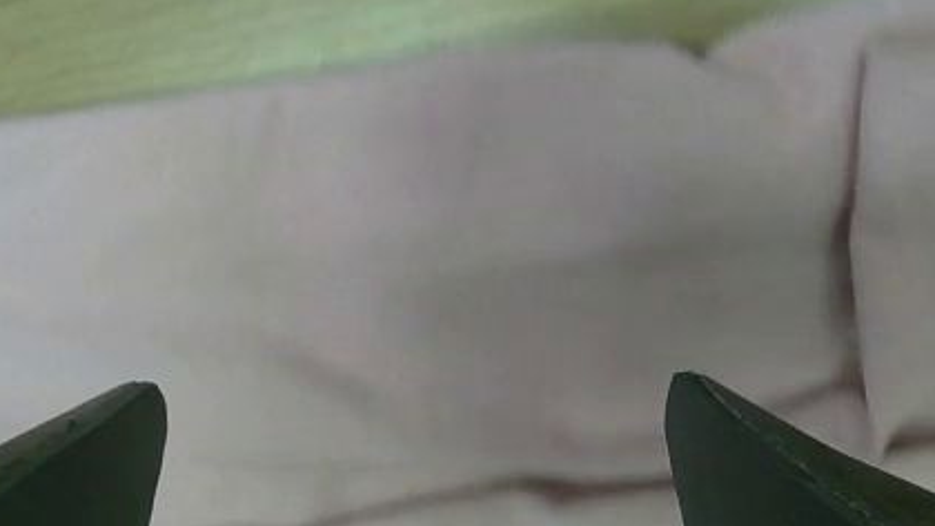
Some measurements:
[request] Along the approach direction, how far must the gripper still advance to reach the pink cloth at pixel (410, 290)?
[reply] The pink cloth is 5.9cm ahead.
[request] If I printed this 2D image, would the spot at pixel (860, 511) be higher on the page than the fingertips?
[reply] No.
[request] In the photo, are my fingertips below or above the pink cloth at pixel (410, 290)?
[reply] The fingertips appear below the pink cloth at pixel (410, 290) in the photo.
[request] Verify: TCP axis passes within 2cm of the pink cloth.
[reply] no
